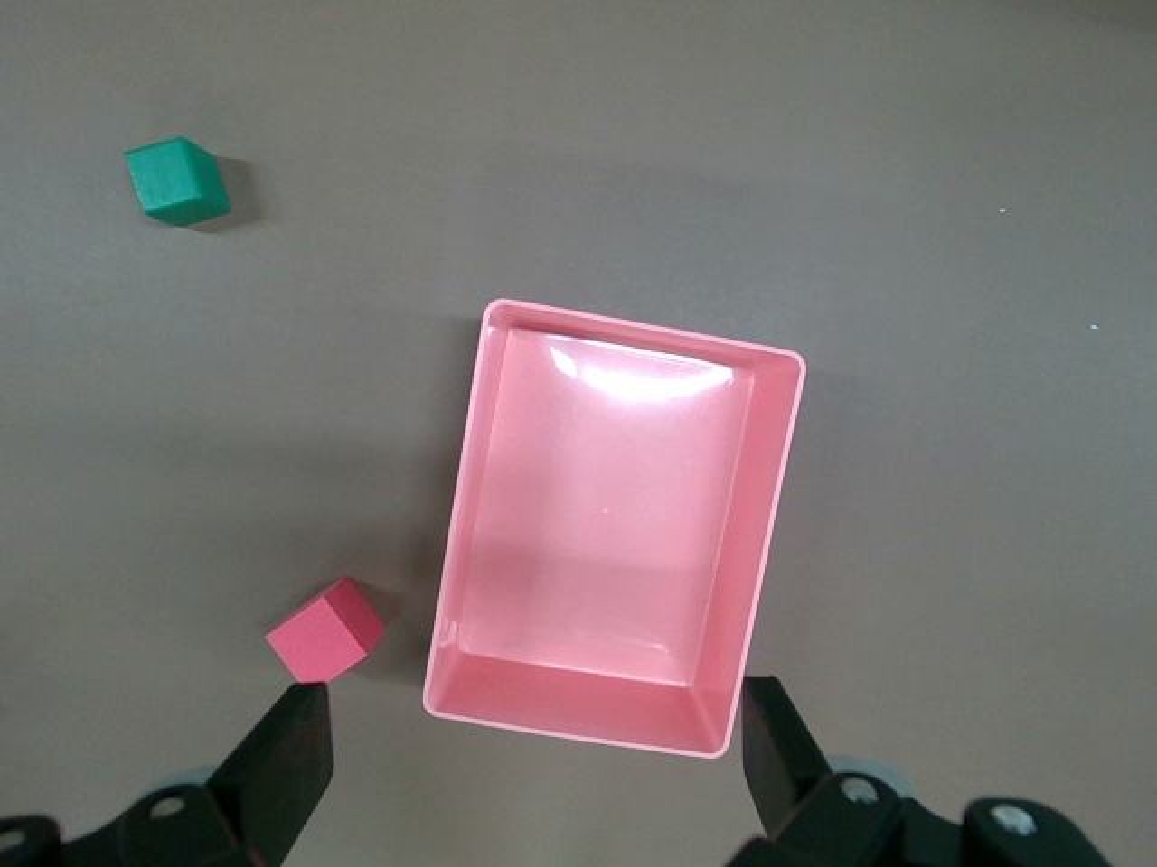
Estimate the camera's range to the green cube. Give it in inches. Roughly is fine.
Roughly 21 inches.
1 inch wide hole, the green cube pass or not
no
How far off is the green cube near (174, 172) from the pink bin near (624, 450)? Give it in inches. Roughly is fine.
That's roughly 17 inches.
